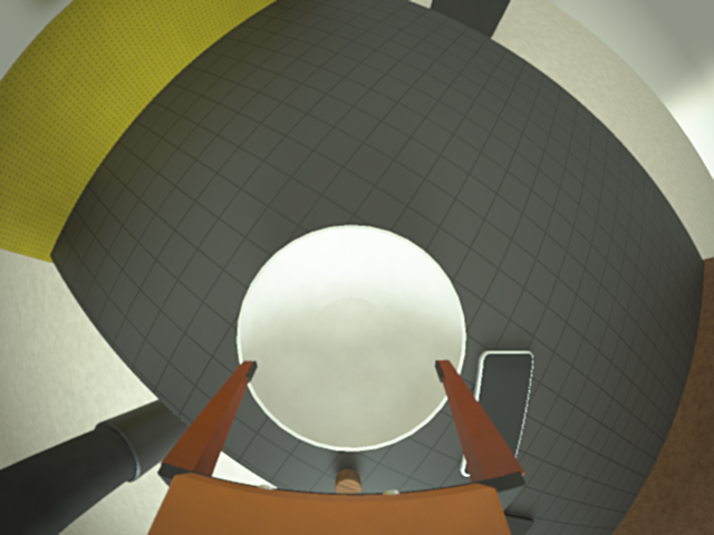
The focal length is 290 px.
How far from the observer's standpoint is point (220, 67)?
338mm

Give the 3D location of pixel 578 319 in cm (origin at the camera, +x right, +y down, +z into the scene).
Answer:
(29.4, 6.9, 29.8)

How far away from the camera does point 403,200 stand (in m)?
0.310

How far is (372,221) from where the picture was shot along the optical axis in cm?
30.4

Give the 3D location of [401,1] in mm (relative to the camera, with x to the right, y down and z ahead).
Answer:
(87, -527, 390)

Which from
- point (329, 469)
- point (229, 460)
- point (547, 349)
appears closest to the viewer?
point (329, 469)

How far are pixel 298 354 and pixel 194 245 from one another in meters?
0.170

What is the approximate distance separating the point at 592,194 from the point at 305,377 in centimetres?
48.1

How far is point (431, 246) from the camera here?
0.303 m

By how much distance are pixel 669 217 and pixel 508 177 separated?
19.20 inches

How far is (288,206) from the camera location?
0.992 feet

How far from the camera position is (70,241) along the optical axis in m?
0.279

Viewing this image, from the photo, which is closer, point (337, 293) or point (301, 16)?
point (337, 293)

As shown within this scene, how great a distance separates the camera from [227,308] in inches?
11.03

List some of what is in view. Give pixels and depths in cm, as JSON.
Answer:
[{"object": "phone", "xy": [504, 392], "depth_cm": 27.1}, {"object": "cylinder", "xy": [348, 482], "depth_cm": 23.4}, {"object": "bowl", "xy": [350, 337], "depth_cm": 27.8}]

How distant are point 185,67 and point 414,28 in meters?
0.398

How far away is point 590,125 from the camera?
14.28 inches

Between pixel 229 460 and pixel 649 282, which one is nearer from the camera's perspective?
pixel 649 282
